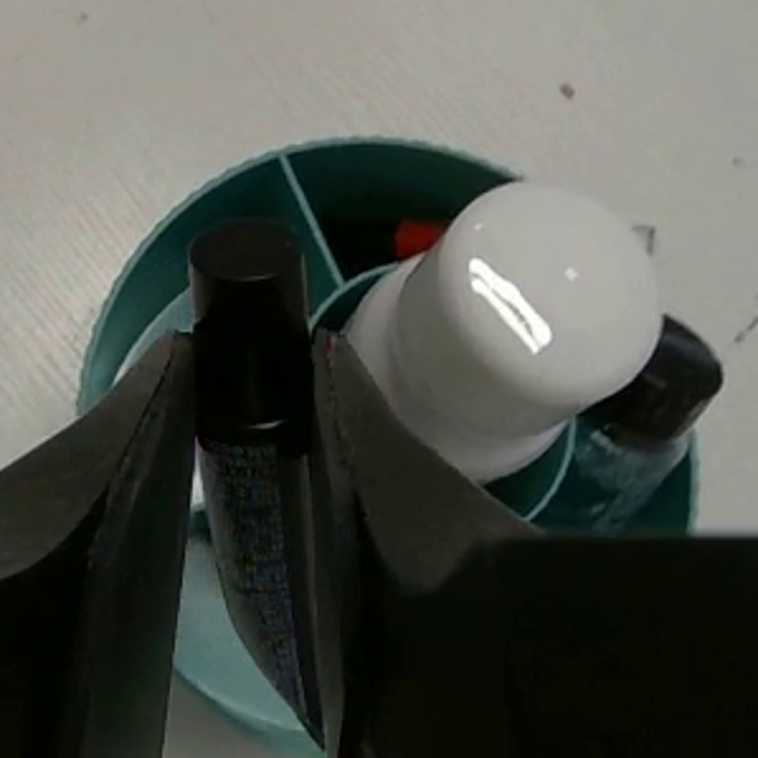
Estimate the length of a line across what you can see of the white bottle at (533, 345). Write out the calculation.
True size ≈ 3.3 cm
Opposite edges: (443, 237), (585, 407)
Size in pixels = √((585 - 443)² + (407 - 237)²) = 222 px
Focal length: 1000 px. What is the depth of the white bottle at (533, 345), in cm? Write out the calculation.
Distance from the camera = focal length × true size / size in pixels = 1000 × 3.3 / 222 = 14.9 cm
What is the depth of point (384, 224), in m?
0.28
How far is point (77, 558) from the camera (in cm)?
7.0
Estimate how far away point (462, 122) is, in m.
0.38
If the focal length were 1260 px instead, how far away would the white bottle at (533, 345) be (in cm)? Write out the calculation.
Distance from the camera = focal length × true size / size in pixels = 1260 × 3.3 / 222 = 18.7 cm
